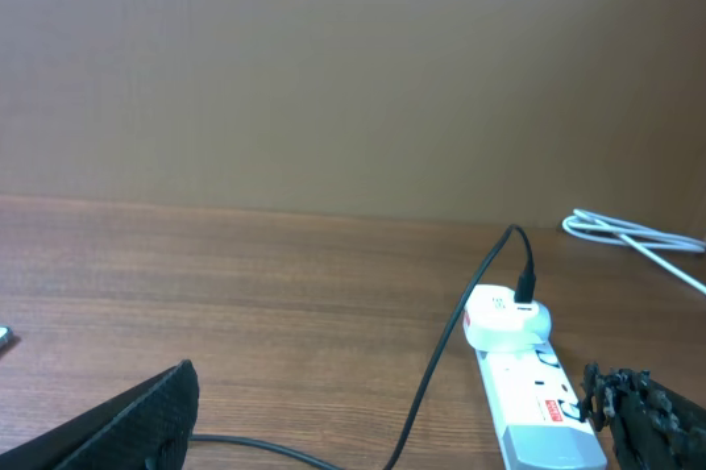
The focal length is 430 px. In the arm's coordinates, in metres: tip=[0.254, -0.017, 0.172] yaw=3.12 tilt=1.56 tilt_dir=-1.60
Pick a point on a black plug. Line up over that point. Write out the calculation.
Black plug: at (526, 285)
Spot straight below the gripper: below the picture
Gap right in the picture ~ 0.113 m
Gap up in the picture ~ 0.231 m
Picture right, in the arm's axes = (cos(yaw), sin(yaw)) = (cos(3.12), sin(3.12)) = (-1.000, 0.022)
Picture up, in the arm's axes = (-sin(yaw), cos(yaw)) = (-0.022, -1.000)
Move = gap right * picture right + gap up * picture up = 0.113 * (-1.000, 0.022) + 0.231 * (-0.022, -1.000) = (-0.118, -0.229) m
Target = tip + move = (0.254, -0.017) + (-0.118, -0.229) = (0.136, -0.246) m
Distance to move = sqrt((-0.118)**2 + (-0.229)**2) = 0.258 m
Lined up before moving (within 0.02 m)? 0.258 >= 0.02, so no
